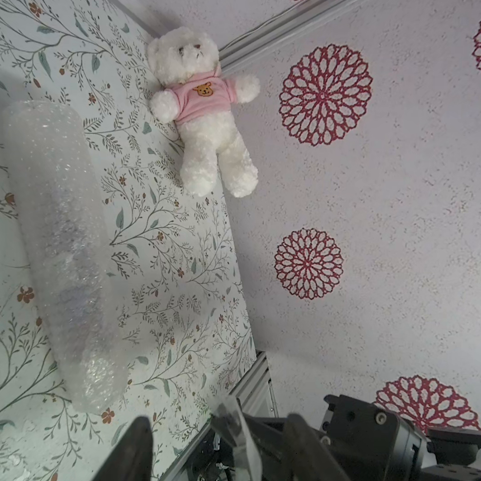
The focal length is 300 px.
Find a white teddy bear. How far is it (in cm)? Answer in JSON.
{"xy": [197, 98], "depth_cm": 56.5}
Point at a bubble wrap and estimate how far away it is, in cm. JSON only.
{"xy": [52, 174], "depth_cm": 29.4}
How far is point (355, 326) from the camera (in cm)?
75.5
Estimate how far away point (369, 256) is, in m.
0.720
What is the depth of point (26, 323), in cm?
29.9
